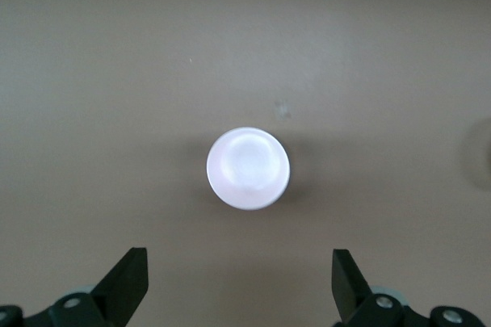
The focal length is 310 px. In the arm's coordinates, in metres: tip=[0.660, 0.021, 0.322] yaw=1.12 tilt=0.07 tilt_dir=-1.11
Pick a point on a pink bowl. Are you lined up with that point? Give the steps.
Pink bowl: pixel (248, 167)
Spot straight below the gripper: (263, 146)
Error right in the picture: about -0.025 m
Error up in the picture: about -0.033 m
Picture right, in the arm's axes = (cos(yaw), sin(yaw)) = (cos(1.12), sin(1.12)) = (0.436, 0.900)
Picture up, in the arm's axes = (-sin(yaw), cos(yaw)) = (-0.900, 0.436)
Move = error right * picture right + error up * picture up = -0.025 * (0.436, 0.900) + (-0.033) * (-0.900, 0.436) = (0.019, -0.037) m
Goal = tip + move = (0.660, 0.021) + (0.019, -0.037) = (0.679, -0.016) m
Length of the move = sqrt(0.019^2 + (-0.037)^2) = 0.042 m
Lined up (within 0.02 m)? 0.042 >= 0.02, so no
